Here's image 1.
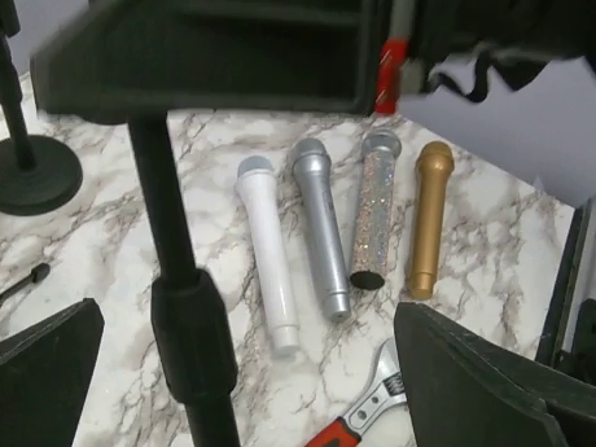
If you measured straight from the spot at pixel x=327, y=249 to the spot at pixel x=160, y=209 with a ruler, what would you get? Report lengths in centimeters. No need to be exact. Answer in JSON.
{"value_cm": 41}

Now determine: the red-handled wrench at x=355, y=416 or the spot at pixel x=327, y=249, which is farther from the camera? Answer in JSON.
{"value": "spot at pixel x=327, y=249"}

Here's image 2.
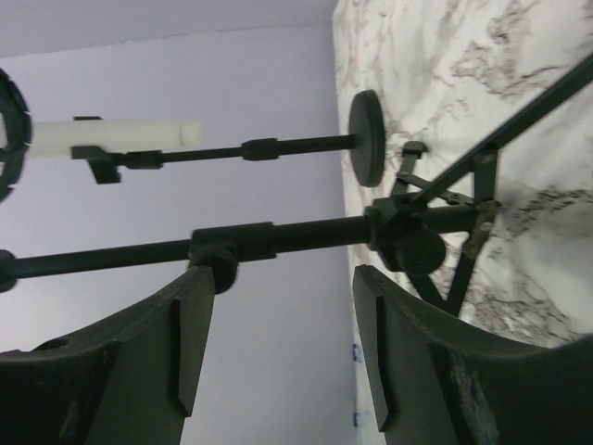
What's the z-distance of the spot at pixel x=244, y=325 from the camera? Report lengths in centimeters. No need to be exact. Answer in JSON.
{"value_cm": 72}

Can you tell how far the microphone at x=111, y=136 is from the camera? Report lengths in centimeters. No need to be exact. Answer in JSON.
{"value_cm": 35}

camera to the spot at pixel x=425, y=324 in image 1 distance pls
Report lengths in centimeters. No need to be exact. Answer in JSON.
{"value_cm": 12}

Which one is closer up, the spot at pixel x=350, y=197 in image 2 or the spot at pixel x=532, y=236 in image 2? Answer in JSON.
{"value": "spot at pixel x=532, y=236 in image 2"}

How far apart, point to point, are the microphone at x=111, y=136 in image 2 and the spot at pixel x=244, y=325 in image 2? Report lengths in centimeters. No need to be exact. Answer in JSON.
{"value_cm": 47}

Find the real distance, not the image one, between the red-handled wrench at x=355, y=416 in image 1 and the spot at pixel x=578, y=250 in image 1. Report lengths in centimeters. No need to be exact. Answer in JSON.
{"value_cm": 41}

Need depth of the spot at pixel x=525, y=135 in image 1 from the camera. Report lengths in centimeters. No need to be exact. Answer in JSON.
{"value_cm": 75}

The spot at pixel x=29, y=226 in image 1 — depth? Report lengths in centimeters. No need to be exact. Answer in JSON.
{"value_cm": 51}

